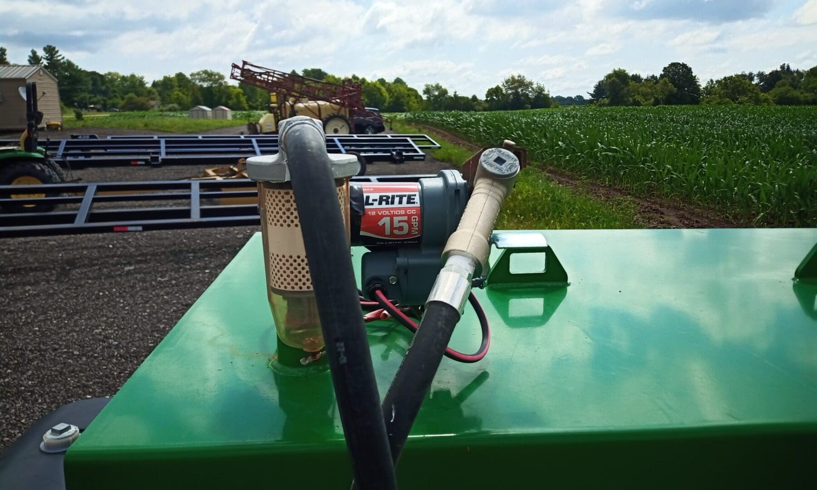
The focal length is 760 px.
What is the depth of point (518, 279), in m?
1.21
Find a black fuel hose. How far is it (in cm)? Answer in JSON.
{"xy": [417, 373], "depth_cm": 69.0}
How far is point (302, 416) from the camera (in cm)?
80.7
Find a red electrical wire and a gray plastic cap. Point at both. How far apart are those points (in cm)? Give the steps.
Red electrical wire: pixel (449, 350), depth ~ 91.1 cm
Gray plastic cap: pixel (282, 163), depth ~ 80.9 cm
Difference across the image ~ 28.3 cm
Depth difference = 91.1 - 80.9 = 10.2 cm
Distance = sqrt(difference across the image**2 + depth difference**2) = sqrt(28.3**2 + 10.2**2) = 30.1 cm
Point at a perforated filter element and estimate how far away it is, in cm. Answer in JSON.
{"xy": [289, 236], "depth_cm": 85.4}
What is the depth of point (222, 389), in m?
0.87
